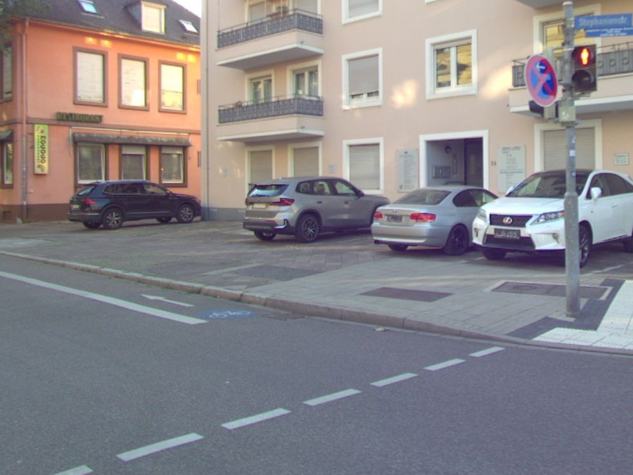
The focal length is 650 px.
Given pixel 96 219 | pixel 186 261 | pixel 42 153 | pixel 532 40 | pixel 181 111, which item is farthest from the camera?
pixel 181 111

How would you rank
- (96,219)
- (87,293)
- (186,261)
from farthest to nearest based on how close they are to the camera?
(96,219), (186,261), (87,293)

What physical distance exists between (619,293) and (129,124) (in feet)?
87.4

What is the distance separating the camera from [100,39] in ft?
97.8

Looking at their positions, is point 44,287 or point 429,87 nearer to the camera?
point 44,287

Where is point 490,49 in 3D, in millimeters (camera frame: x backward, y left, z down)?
(-16231, -4558, -4784)

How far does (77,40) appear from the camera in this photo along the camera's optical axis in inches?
1147

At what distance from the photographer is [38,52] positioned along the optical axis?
92.1 feet

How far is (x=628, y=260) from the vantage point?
453 inches

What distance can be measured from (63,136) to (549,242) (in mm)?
24197

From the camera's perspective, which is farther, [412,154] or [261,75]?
[261,75]

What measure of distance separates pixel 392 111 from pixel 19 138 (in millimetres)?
16927

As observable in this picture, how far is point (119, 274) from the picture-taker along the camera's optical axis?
12.8 metres

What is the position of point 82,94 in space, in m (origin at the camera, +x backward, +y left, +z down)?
(-29.47, 10.27, -6.19)

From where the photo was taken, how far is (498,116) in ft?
53.3

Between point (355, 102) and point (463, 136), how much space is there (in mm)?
4409

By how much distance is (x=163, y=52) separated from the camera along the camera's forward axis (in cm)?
3198

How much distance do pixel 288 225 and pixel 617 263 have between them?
24.5 feet

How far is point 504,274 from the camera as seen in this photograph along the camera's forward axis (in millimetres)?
10260

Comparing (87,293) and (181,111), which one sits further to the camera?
(181,111)

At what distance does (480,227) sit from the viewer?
1116 cm

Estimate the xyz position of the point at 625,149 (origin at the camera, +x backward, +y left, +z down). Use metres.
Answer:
(-13.84, -7.00, -1.90)

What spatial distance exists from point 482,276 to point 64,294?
654 centimetres
